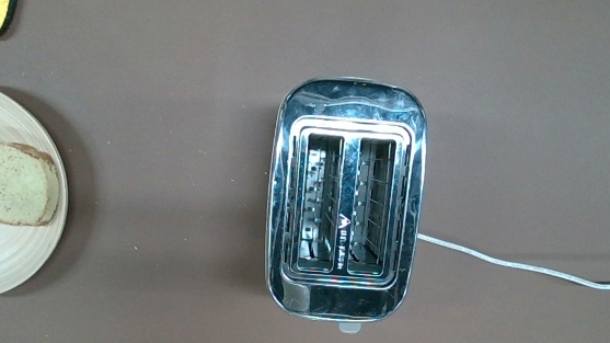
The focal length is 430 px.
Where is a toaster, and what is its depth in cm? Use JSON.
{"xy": [347, 212], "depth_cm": 42.8}
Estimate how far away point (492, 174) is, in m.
0.602
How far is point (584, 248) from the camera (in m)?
0.616
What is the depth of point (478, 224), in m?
0.611
